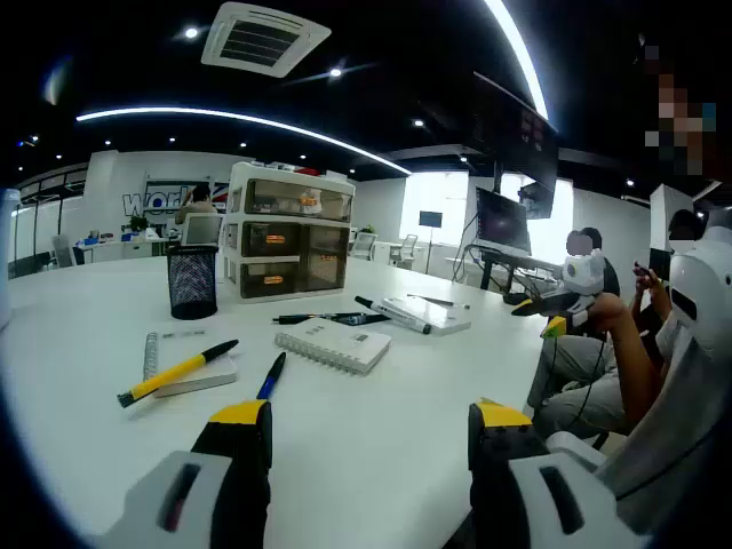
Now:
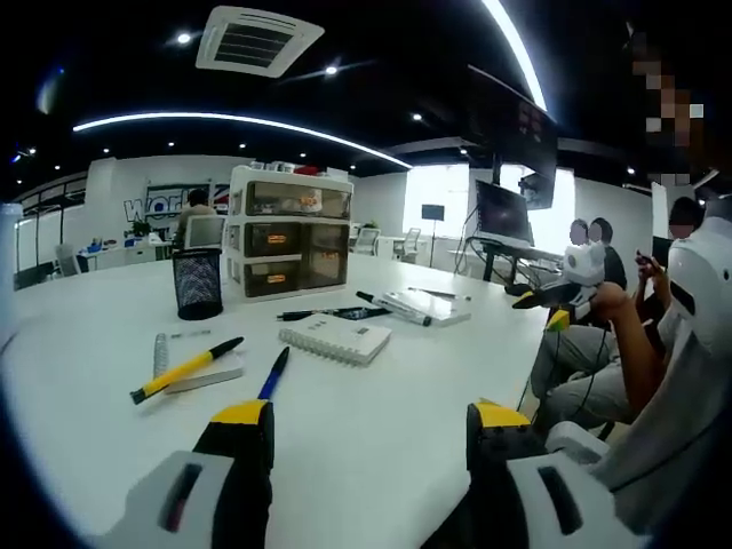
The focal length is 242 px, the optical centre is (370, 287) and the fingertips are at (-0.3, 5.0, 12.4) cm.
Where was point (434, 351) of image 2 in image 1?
[433, 359]
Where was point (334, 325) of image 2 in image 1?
[332, 330]
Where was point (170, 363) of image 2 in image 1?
[160, 364]
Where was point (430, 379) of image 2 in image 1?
[431, 388]
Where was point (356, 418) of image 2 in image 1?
[356, 428]
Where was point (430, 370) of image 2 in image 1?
[431, 379]
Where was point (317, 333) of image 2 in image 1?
[315, 338]
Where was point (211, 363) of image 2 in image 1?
[203, 366]
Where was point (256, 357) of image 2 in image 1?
[251, 361]
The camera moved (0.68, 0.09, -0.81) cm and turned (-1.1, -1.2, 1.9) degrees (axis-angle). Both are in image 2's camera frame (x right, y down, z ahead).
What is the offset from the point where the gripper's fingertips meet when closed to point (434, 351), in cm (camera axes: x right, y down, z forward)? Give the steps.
In image 1: (433, 359)
Lens distortion: small
With the camera's turn undone = (433, 359) rotated by (1.1, 1.2, -1.9) degrees = (440, 352)
Disparity in x = 440 − 434 = 6 px, too small to triangulate
Depth by eye ≈ 27.2 cm
Right of the camera ≈ 7.5 cm
Down from the camera ≈ 7.5 cm
Offset = (right, down, depth) − fingertips = (7.5, 7.5, 27.2) − (-0.3, 5.0, 12.4) = (7.8, 2.5, 14.8) cm
Would the fingertips close on that exact spot? no
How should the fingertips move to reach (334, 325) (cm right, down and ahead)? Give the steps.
In image 1: (332, 330)
Lens distortion: small
With the camera's turn undone = (332, 330) rotated by (1.1, 1.2, -1.9) degrees = (339, 326)
Disparity in x = 339 − 334 = 5 px, too small to triangulate
Depth by eye ≈ 30.1 cm
Right of the camera = (x − centre x) × depth / focal length = (334 − 370) × 30.1 / 242 = -4.5 cm
Down from the camera = (y − centre y) × depth / focal length = (325 − 287) × 30.1 / 242 = 4.7 cm
Offset = (right, down, depth) − fingertips = (-4.5, 4.7, 30.1) − (-0.3, 5.0, 12.4) = (-4.2, -0.3, 17.7) cm
Would the fingertips close on that exact spot? no
